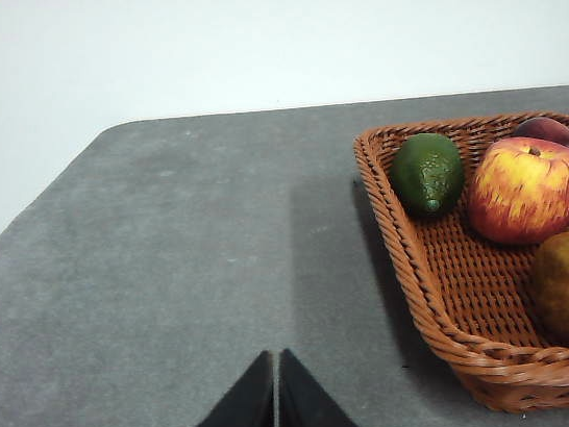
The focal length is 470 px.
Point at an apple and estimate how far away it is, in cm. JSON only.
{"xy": [526, 182], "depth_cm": 30.2}
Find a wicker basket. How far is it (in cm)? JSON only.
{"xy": [464, 281], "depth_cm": 31.3}
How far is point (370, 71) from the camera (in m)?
0.676
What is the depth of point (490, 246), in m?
0.342
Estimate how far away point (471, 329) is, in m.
0.277
